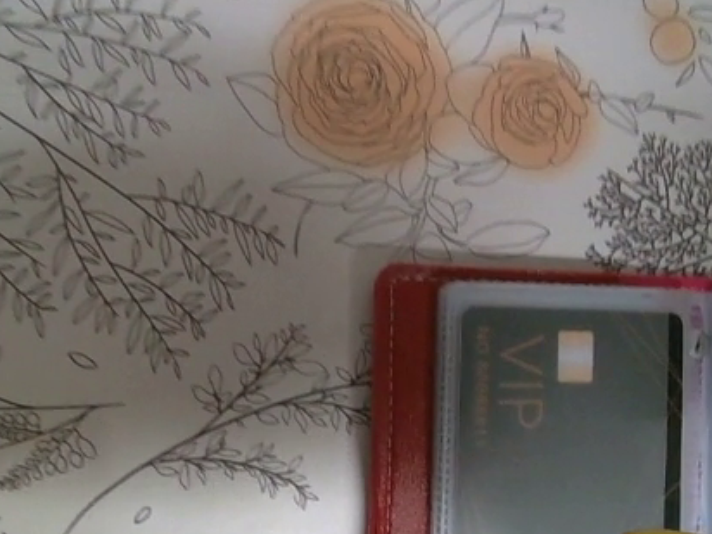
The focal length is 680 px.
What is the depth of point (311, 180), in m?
0.146
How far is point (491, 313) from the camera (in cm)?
15.1
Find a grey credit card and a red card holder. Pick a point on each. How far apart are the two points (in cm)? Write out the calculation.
Grey credit card: pixel (569, 396), depth ~ 14.9 cm
Red card holder: pixel (406, 289), depth ~ 14.9 cm
Gap in the image plane ~ 4.3 cm
Depth gap = 14.9 - 14.9 = 0.0 cm
Total distance = sqrt(gap in the image plane**2 + depth gap**2) = sqrt(4.3**2 + 0.0**2) = 4.3 cm
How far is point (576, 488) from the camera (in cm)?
14.9
